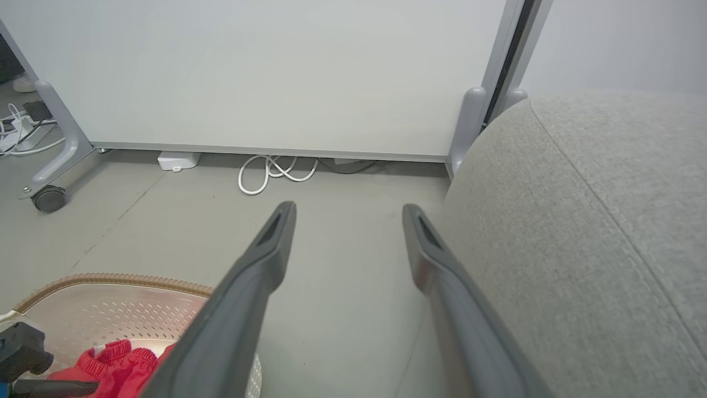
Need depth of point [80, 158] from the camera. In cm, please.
Roughly 66.3 centimeters.
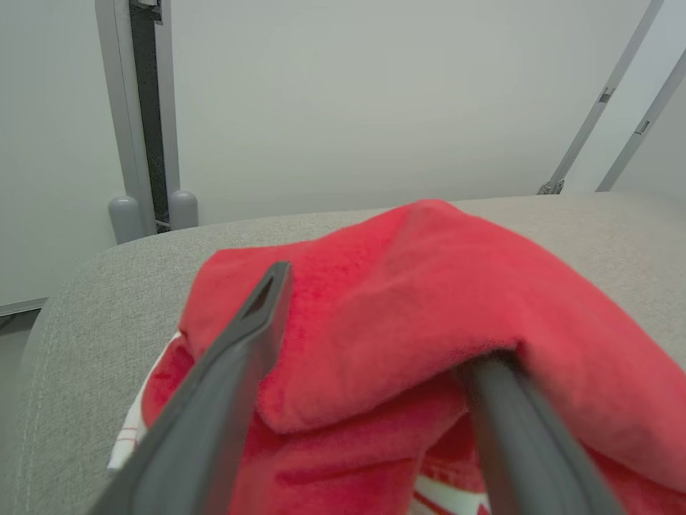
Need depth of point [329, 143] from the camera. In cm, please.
Roughly 61.6 centimeters.
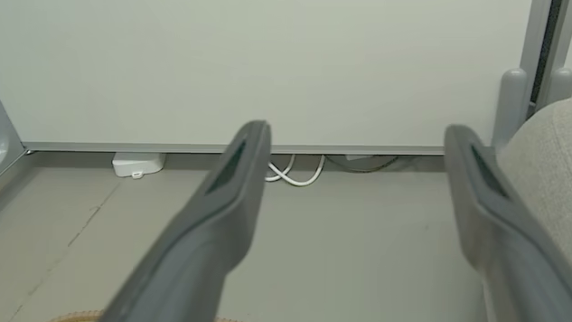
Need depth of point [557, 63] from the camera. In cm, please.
Roughly 64.2 centimeters.
